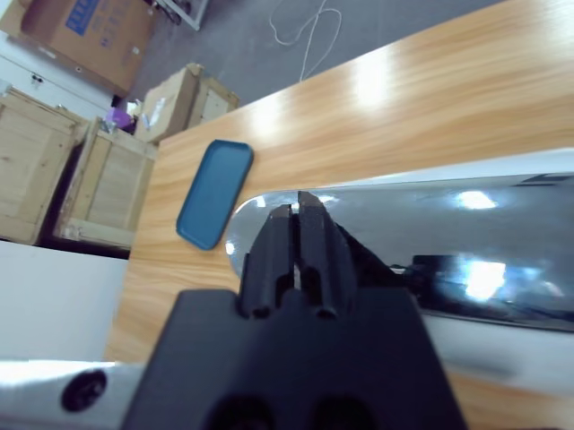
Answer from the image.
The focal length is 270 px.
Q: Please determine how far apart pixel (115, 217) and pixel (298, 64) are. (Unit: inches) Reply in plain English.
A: The direct distance between pixel (115, 217) and pixel (298, 64) works out to 55.5 in.
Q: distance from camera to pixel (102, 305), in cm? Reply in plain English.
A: In this image, the depth of pixel (102, 305) is roughly 76.2 cm.
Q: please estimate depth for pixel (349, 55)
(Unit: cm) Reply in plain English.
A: Looking through the camera, pixel (349, 55) is about 145.8 cm away.
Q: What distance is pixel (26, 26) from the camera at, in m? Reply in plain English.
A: The distance between the lens and pixel (26, 26) is 2.832 m.
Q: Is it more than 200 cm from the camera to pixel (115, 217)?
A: no
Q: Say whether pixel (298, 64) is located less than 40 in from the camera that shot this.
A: no
